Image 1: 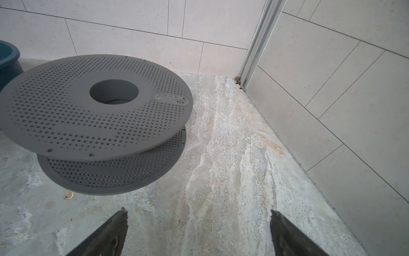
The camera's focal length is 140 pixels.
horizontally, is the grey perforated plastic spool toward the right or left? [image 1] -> left
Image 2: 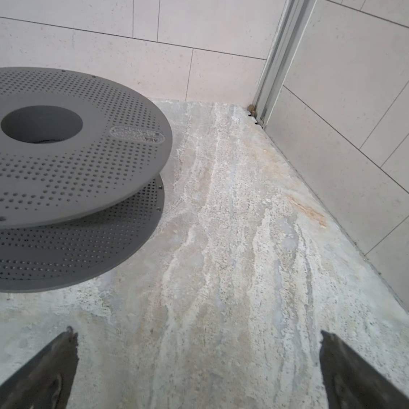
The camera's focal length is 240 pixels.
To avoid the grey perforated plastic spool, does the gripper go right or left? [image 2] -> right
